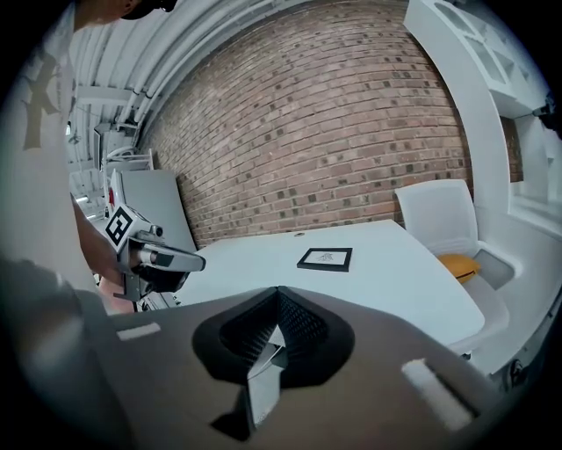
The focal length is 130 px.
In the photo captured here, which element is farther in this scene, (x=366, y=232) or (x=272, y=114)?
(x=272, y=114)

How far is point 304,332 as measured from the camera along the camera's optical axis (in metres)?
0.067

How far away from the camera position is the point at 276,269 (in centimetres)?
42.2

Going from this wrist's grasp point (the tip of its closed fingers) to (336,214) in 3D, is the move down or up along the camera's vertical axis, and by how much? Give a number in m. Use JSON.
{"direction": "up", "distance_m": 0.105}

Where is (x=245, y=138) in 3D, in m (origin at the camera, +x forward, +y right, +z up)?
(0.753, -0.221, 0.549)

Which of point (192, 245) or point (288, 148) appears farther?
point (192, 245)

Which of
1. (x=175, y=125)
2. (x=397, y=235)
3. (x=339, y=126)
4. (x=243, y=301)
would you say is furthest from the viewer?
(x=175, y=125)

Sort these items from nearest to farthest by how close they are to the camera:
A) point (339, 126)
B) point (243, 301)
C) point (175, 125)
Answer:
point (243, 301) → point (339, 126) → point (175, 125)

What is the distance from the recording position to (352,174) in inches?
23.54

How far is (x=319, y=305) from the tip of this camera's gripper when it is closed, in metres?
0.048

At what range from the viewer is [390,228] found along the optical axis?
1.494ft

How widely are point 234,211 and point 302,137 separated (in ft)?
2.196

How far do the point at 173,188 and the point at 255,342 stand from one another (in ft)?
4.645

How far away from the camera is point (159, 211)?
0.879 m

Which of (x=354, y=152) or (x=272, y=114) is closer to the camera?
(x=354, y=152)

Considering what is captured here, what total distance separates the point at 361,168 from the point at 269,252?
60.8cm

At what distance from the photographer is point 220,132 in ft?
2.645

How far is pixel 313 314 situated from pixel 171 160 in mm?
1743

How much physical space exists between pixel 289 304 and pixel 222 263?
1.895 ft

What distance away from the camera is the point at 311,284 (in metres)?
0.310

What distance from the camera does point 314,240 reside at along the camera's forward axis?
0.576 meters

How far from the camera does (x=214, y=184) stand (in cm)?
94.9

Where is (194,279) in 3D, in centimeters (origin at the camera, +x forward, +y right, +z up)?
(46.7, -35.1, -23.2)

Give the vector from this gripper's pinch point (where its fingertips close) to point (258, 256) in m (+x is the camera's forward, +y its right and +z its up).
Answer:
(0.456, -0.085, -0.089)

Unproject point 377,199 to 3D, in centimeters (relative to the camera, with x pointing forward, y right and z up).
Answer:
(58.1, 49.6, 12.5)

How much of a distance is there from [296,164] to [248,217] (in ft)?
1.540

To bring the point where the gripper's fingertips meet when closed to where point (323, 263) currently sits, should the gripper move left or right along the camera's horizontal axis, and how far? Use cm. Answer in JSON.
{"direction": "right", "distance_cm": 13.4}
